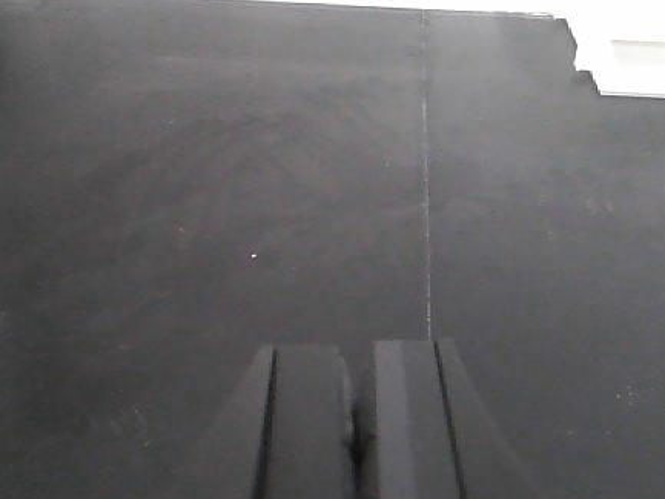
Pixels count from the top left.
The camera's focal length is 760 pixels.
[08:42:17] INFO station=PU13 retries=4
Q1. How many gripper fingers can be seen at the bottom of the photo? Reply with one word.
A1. Two

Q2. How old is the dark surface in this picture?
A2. The photo can't show its age.

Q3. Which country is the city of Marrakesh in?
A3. Marrakesh is in Morocco.

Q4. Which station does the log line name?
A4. Station PU13

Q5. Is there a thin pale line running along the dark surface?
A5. Yes, there is.

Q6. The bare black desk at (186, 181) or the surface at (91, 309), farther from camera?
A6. bare black desk at (186, 181)

